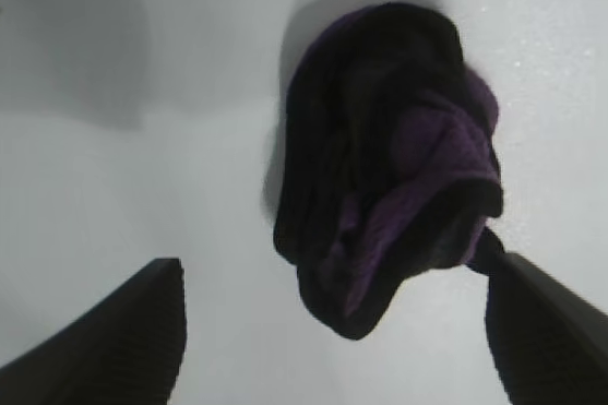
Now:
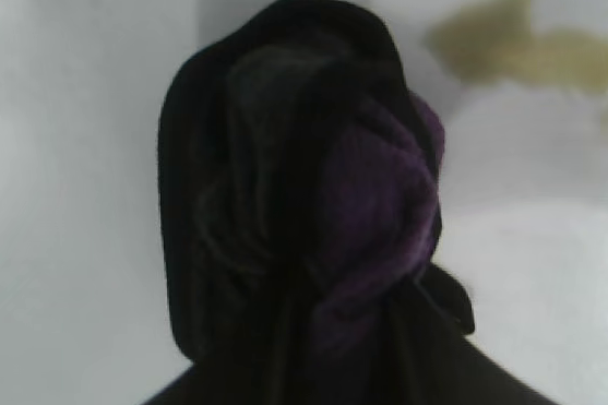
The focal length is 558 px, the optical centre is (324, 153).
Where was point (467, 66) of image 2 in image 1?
out of view
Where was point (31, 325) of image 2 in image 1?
out of view
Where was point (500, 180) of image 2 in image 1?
out of view
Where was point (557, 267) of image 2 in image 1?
out of view
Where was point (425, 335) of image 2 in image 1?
on the gripper
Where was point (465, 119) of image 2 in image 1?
out of view
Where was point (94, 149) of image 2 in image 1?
out of view
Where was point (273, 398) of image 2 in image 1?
on the gripper
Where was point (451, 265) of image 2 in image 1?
out of view
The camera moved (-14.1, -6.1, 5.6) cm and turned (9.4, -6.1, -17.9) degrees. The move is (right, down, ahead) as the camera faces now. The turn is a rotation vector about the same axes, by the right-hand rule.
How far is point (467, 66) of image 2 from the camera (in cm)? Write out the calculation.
In image 1: out of view, so can't triangulate
Depth by eye: about 13.8 cm
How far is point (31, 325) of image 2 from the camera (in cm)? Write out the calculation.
In image 1: out of view, so can't triangulate
Depth by eye: about 18.7 cm
